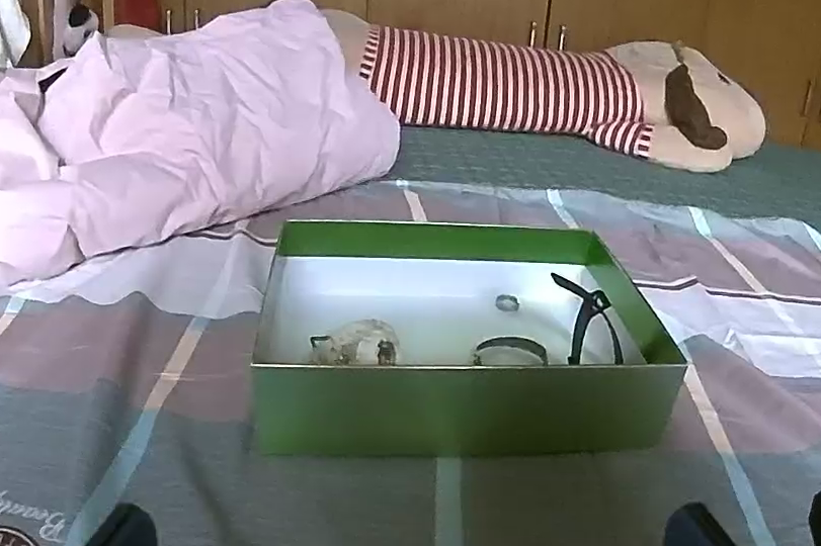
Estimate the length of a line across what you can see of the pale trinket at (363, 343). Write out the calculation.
Real size ~ 6.7 cm
Endpoints: (310, 343), (398, 343)
Size in the image = 398 - 310 = 88 px
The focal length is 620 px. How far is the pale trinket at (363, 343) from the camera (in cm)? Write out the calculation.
Depth = focal length * real size / size in the image = 620 * 6.7 / 88 = 47.2 cm
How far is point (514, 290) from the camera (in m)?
0.56
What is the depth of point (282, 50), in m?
0.72
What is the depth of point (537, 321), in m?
0.54
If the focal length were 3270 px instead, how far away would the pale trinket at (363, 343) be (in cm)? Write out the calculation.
Depth = focal length * real size / size in the image = 3270 * 6.7 / 88 = 249.0 cm
